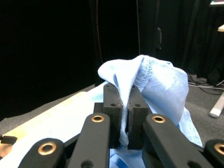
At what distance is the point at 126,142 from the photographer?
3.39 inches

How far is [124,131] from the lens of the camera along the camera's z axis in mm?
87

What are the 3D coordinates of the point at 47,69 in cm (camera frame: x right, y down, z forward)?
(-56.3, -12.5, 129.7)

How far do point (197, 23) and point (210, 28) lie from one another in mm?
144

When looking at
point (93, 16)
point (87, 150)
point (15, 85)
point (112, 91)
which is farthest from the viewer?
point (93, 16)

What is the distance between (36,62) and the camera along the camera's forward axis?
1.216 m

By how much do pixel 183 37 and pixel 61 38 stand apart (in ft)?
4.517

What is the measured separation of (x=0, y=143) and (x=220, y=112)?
1.588 metres

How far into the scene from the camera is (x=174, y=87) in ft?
0.438

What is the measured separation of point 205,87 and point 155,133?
1976 millimetres

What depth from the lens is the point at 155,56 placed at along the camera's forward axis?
148.9 cm

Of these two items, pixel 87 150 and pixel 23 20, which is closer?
pixel 87 150

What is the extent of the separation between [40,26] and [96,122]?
1.289 meters

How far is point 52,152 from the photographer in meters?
0.054

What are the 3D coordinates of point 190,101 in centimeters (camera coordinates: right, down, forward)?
(79.3, 17.5, 158.0)

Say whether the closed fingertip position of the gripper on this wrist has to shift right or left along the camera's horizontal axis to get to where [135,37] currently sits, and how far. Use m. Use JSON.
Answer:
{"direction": "right", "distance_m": 0.202}

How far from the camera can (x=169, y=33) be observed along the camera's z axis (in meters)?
1.572

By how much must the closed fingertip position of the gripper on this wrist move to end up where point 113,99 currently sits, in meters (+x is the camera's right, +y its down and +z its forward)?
(-0.003, 0.003, -0.022)

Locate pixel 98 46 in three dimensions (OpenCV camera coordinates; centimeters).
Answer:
(-13.4, -36.4, 147.7)

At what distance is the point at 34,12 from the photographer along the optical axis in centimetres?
108.6

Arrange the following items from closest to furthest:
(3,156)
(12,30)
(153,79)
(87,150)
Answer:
(87,150)
(153,79)
(3,156)
(12,30)

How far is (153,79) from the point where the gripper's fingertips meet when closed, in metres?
0.035

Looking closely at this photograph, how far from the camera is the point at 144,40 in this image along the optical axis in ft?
4.457

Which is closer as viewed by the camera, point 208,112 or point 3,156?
point 3,156

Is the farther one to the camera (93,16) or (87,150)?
(93,16)

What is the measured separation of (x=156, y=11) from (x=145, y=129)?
136.1 cm

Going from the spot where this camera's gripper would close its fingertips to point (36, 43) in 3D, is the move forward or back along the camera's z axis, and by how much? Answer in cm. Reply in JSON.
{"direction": "forward", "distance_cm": 105.6}
